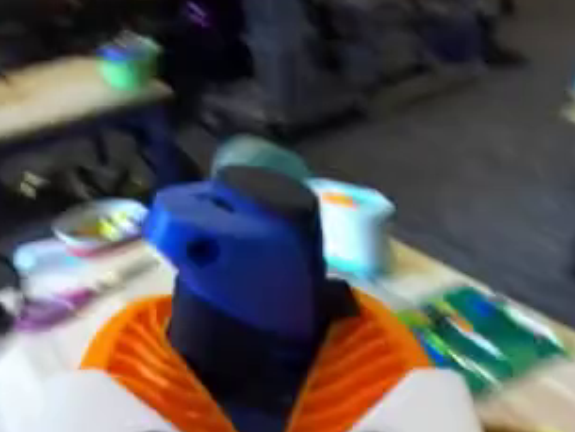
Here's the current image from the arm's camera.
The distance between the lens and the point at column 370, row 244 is 84.3 cm.
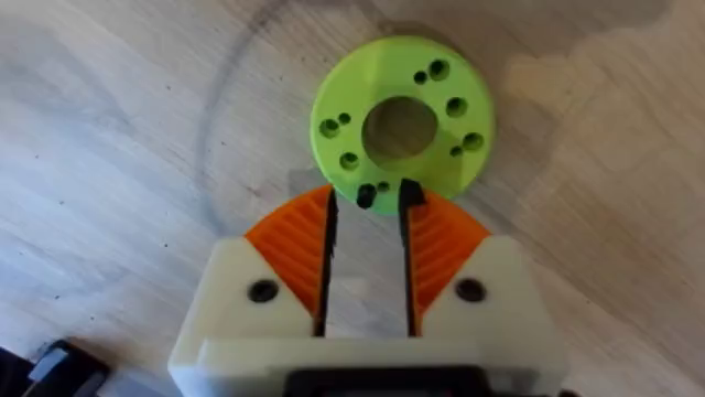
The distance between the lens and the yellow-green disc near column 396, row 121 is 21.3 cm.
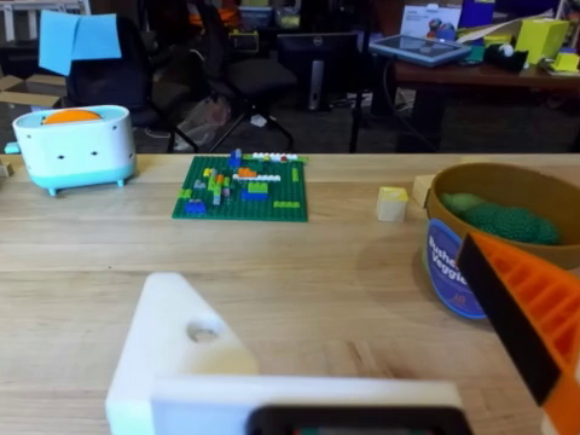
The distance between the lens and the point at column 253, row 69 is 243.4 cm.
